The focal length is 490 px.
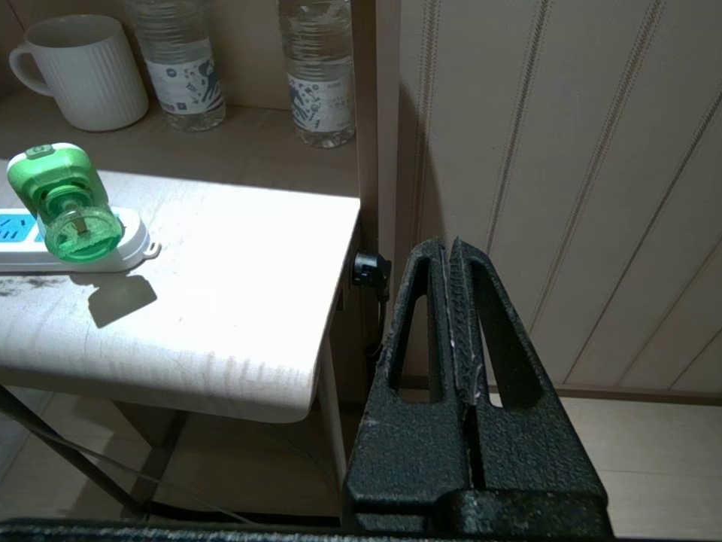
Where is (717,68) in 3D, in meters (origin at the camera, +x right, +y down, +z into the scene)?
(0.374, -0.213, 0.475)

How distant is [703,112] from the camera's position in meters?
0.510

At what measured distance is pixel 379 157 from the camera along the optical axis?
437 mm

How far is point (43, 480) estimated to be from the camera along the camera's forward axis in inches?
38.77

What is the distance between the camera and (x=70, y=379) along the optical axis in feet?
1.177

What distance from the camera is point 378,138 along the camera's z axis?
422 mm

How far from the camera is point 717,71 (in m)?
0.478

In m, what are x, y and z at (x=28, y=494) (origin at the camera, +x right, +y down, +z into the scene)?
(-0.623, 0.422, 0.968)

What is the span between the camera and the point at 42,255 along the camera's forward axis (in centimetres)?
39.2

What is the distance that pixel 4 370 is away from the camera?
36.6 cm

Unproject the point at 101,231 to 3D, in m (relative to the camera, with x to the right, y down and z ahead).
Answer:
(-0.174, -0.027, 0.344)

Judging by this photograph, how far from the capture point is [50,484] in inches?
38.55
